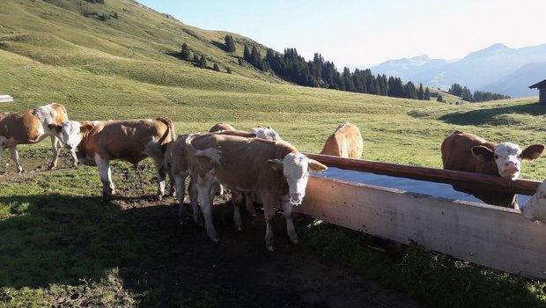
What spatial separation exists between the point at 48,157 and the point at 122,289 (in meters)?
12.9

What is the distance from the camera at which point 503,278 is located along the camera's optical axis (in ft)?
21.7

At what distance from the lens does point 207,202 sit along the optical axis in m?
9.98

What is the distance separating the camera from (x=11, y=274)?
7.52 m

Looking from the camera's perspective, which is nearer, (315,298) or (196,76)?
(315,298)

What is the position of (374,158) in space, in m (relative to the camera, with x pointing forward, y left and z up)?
(19.56, -4.57, -0.22)

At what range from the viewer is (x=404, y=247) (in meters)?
7.95

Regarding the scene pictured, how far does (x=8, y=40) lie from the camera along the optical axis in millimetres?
67375

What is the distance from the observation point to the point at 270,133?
12.3 meters

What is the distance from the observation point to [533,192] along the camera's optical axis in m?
8.12

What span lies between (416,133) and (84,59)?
4929cm

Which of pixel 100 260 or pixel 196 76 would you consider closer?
pixel 100 260

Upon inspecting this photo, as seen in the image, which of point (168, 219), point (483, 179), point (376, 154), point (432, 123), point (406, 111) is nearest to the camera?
point (483, 179)

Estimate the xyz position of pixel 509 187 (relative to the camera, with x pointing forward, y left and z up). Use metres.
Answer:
(8.29, -4.50, -0.65)

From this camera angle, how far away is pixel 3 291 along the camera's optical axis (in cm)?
698

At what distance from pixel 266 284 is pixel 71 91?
42.8 metres

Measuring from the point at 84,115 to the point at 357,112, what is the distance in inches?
1261

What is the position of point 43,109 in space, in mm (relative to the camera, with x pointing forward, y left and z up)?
(17172, 9048, 1754)

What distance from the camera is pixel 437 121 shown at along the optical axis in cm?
4419

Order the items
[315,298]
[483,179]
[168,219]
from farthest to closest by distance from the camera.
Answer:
1. [168,219]
2. [483,179]
3. [315,298]

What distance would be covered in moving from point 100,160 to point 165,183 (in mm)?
2048

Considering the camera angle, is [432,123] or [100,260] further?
[432,123]

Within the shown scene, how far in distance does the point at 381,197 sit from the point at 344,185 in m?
0.90
